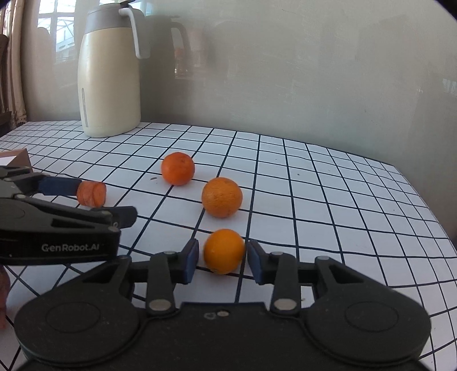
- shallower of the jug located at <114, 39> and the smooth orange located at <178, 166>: The smooth orange
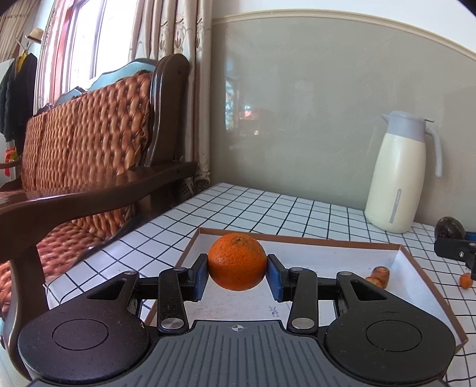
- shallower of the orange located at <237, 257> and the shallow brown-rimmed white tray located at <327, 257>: The orange
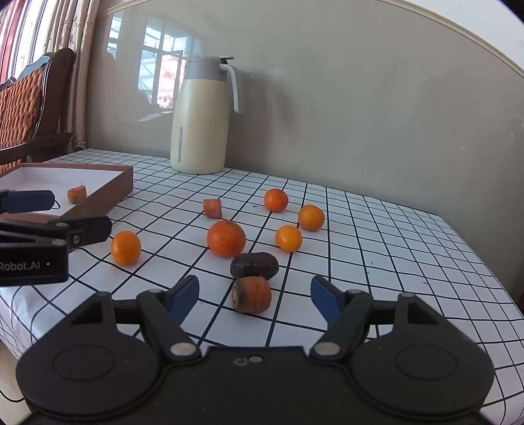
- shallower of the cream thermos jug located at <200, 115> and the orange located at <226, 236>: The orange
